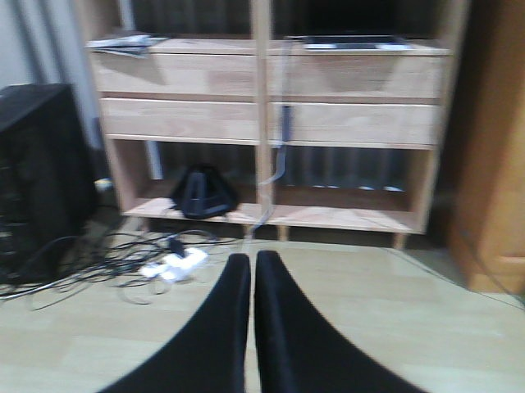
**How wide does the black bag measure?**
21.6cm

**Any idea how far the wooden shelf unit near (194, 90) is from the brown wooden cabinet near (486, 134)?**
94.5cm

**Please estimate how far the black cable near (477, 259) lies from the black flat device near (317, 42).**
88.5cm

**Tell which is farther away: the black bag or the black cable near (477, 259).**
The black bag

